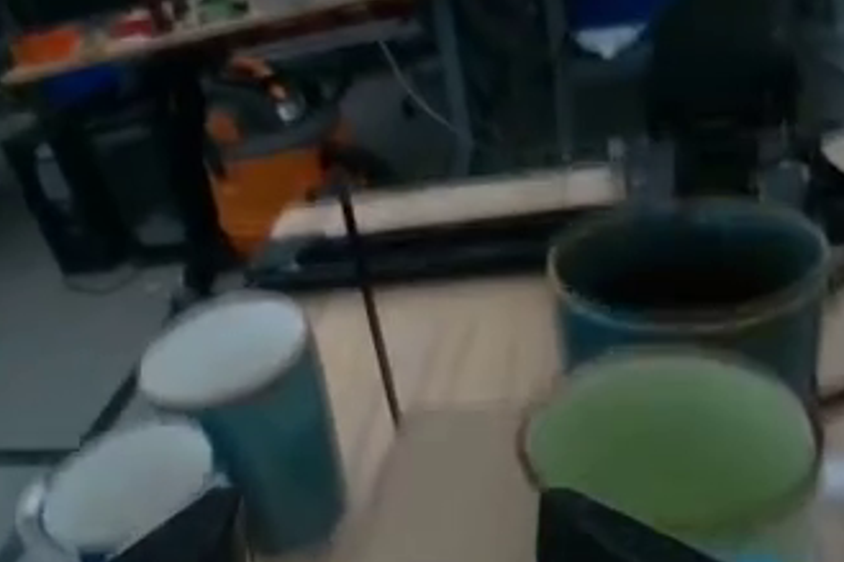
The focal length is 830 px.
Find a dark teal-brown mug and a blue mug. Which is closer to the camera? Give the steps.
Dark teal-brown mug: pixel (693, 273), depth ≈ 34.0 cm
Blue mug: pixel (232, 363), depth ≈ 41.5 cm
Compare the depths: 34.0 < 41.5
Closer: dark teal-brown mug
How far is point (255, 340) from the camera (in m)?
0.425
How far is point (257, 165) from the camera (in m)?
2.399
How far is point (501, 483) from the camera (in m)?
0.402
